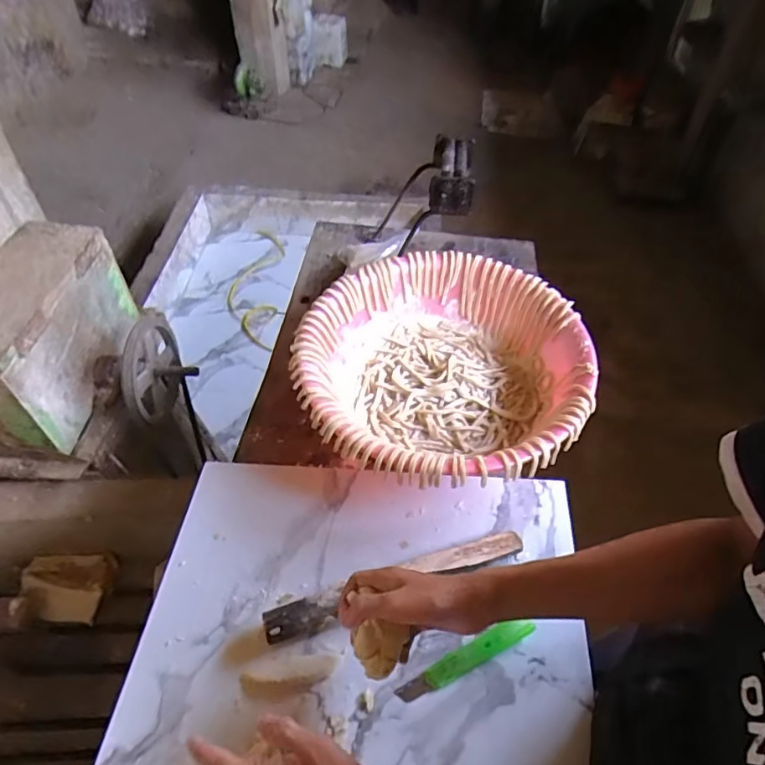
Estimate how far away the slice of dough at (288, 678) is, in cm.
55.6
